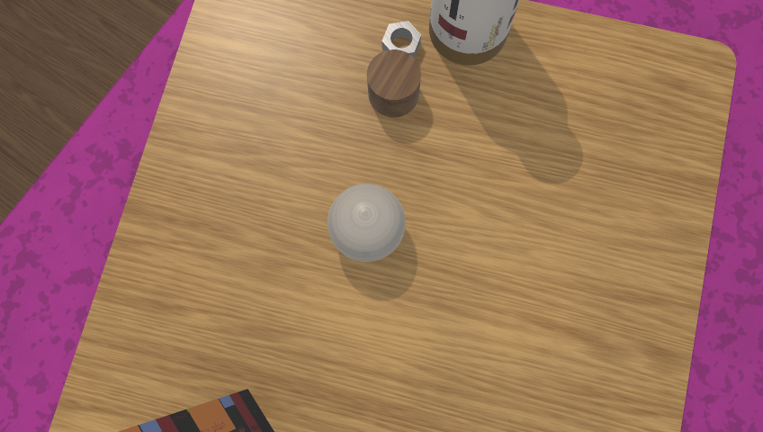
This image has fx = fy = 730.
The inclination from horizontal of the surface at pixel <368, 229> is 23°.
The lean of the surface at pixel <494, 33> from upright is 0°.
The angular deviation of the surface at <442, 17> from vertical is 0°.
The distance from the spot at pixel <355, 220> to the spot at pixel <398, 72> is 8.7 centimeters.
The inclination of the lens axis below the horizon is 77°.
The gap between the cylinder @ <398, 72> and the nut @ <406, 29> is 0.4 centimeters.
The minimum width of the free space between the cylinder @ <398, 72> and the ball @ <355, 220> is 4.6 centimeters.
